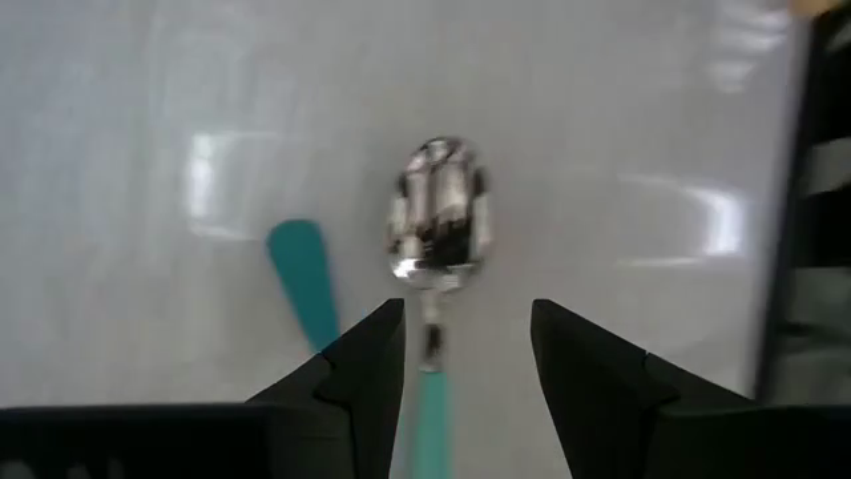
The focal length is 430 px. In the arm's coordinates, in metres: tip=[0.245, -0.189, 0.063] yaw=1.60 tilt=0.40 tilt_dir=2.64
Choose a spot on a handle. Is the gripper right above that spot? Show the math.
Handle: at (303, 281)
Going straight down, the gripper lands at: (416, 287)
Offset right in the picture ≈ -0.047 m
Offset up in the picture ≈ 0.003 m
Picture right, in the arm's axes = (cos(yaw), sin(yaw)) = (cos(1.60), sin(1.60)) = (-0.029, 1.000)
Picture up, in the arm's axes = (-sin(yaw), cos(yaw)) = (-1.000, -0.029)
Move = offset right × picture right + offset up × picture up = -0.047 × (-0.029, 1.000) + 0.003 × (-1.000, -0.029) = (-0.002, -0.047) m
Goal = tip + move = (0.245, -0.189) + (-0.002, -0.047) = (0.243, -0.236) m
Length of the move = √((-0.002)² + (-0.047)²) = 0.047 m
Lined up (within 0.02 m)? 0.047 ≥ 0.02, so no
